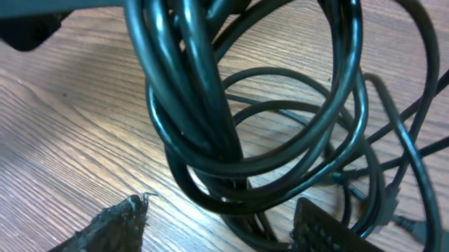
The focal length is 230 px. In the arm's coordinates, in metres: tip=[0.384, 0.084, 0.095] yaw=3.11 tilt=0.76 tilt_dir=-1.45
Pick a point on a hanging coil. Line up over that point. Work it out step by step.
Hanging coil: pixel (203, 105)
Going straight down, the gripper lands at: (222, 207)
Gap right in the image ≈ 0.001 m
Gap up in the image ≈ 0.029 m
Image right, in the arm's axes = (cos(yaw), sin(yaw)) = (cos(3.11), sin(3.11)) = (-1.000, 0.032)
Image up, in the arm's axes = (-sin(yaw), cos(yaw)) = (-0.032, -1.000)
Move = gap right × image right + gap up × image up = 0.001 × (-1.000, 0.032) + 0.029 × (-0.032, -1.000) = (-0.002, -0.029) m
New position = tip + move = (0.384, 0.084) + (-0.002, -0.029) = (0.382, 0.055) m
Distance to move = √((-0.002)² + (-0.029)²) = 0.029 m
Already lined up (within 0.02 m)? 0.029 ≥ 0.02, so no
